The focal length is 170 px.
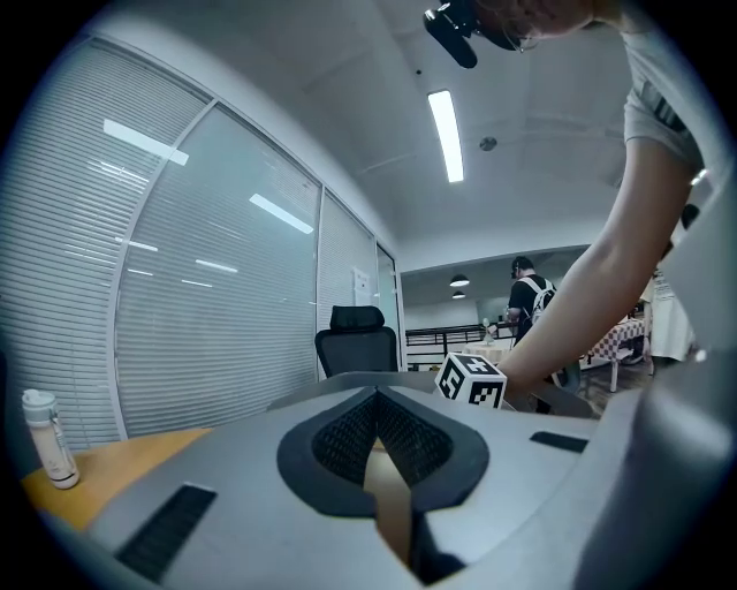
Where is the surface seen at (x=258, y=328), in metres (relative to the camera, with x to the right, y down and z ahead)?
(-0.586, 0.164, 0.786)

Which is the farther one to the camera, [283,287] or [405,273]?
[405,273]

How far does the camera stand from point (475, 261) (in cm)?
274.0

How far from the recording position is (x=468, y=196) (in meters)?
2.837

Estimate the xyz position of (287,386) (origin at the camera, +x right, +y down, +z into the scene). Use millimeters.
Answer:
(-491, 516, 871)

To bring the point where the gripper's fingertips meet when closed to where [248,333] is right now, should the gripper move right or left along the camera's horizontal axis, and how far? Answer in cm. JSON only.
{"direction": "left", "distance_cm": 61.8}

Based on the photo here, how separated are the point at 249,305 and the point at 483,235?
341.8 centimetres

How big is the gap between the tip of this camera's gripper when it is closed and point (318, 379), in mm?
1169

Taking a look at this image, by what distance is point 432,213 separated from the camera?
3.116 meters

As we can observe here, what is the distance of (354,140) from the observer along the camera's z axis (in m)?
1.920

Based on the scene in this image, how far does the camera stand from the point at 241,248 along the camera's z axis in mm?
741

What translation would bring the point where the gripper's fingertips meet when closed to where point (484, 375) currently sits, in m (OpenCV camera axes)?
(0.130, 0.044, 0.072)

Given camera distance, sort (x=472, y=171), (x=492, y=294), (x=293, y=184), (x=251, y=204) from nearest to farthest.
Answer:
(x=251, y=204) < (x=293, y=184) < (x=472, y=171) < (x=492, y=294)

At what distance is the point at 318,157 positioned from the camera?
4.571 feet

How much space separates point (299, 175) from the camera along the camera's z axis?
1162 millimetres

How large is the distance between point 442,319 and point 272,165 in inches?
193.72

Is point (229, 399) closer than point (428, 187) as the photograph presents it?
Yes

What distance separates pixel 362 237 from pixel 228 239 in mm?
1541

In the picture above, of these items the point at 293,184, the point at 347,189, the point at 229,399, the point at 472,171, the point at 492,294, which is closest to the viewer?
the point at 229,399

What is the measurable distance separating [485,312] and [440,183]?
12.096 feet

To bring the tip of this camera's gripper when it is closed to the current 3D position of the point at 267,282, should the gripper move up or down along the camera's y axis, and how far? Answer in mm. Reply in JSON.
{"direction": "up", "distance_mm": 132}

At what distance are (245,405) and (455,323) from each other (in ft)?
16.194

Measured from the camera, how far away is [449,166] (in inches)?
64.37

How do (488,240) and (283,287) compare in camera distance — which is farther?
(488,240)

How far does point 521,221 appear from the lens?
239.7cm

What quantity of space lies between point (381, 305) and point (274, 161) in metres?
1.965

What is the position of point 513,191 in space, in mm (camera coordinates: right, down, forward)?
(2678, -2015, 2462)
